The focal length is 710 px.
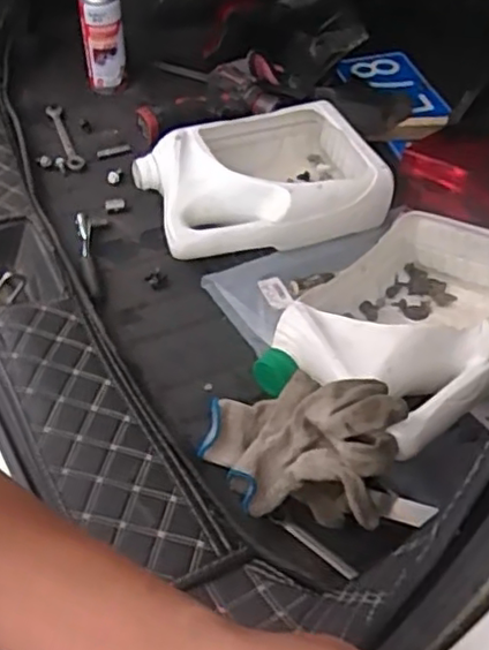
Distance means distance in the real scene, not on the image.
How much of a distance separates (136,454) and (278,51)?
751mm

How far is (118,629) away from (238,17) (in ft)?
3.31

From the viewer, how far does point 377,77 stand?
4.000 feet

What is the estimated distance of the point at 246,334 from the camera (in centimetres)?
83.8

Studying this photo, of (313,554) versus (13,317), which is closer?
(313,554)

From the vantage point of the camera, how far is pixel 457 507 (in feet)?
1.12

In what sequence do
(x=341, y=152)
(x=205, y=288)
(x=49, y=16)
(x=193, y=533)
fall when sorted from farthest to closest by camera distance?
(x=49, y=16) → (x=341, y=152) → (x=205, y=288) → (x=193, y=533)

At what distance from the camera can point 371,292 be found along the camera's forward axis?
2.911 feet

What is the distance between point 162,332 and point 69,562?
1.617ft

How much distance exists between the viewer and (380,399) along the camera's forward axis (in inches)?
25.37

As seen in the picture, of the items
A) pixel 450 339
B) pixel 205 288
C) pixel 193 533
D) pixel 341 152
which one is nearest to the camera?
pixel 193 533

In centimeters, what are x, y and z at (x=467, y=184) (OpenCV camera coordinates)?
(26.8, -17.1, 88.4)

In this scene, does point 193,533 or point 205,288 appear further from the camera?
point 205,288

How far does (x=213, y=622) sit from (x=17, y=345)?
1.554ft

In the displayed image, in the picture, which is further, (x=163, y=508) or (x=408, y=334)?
(x=408, y=334)

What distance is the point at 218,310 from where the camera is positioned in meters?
0.86

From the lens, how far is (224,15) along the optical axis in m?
1.11

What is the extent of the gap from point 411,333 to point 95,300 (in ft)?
1.19

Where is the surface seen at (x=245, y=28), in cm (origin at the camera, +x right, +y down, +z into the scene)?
(0.1, -48.3, 113.7)

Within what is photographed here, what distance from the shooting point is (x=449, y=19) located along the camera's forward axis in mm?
1140

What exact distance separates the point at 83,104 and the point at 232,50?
0.868ft

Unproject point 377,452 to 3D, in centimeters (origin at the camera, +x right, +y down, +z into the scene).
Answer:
(11.4, 10.9, 63.9)

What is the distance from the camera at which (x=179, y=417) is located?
76.2cm
